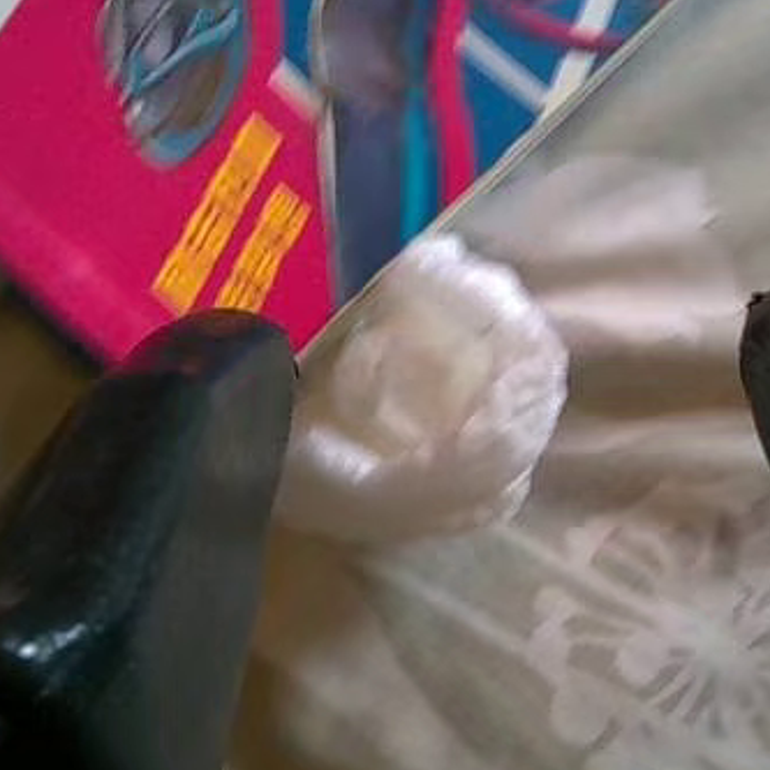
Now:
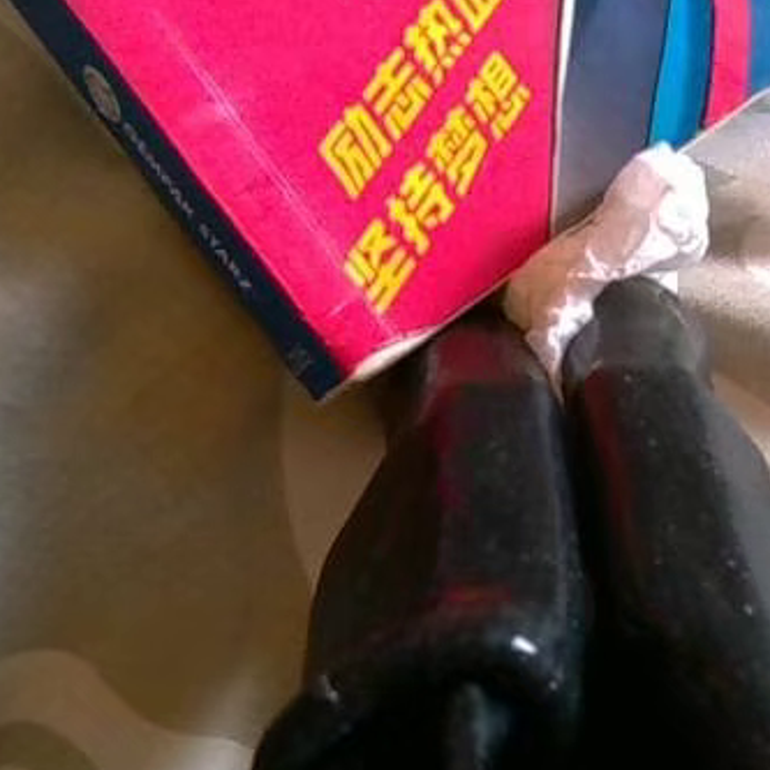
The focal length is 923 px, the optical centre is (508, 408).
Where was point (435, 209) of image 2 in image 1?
[249, 305]
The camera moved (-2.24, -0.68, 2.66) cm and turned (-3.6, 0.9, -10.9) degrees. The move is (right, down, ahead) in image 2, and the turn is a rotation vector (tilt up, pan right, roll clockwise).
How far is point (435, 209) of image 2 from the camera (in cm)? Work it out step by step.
Match in image 1: (249, 305)
Lens distortion: small
With the camera's turn undone = (249, 305) rotated by (3.6, -0.9, 10.9) degrees = (261, 196)
Shift in x = 261 - 435 = -174 px
Pixels from centre = 261 - 508 = -247 px
Depth = (focal length * move right - pixels from centre * move ahead) / shift = (923 * (-2.24) - (-247) * 2.66) / (-174) = (-2067.52 - (-657.02)) / (-174) = -1410.5 / (-174) = 8.1 cm
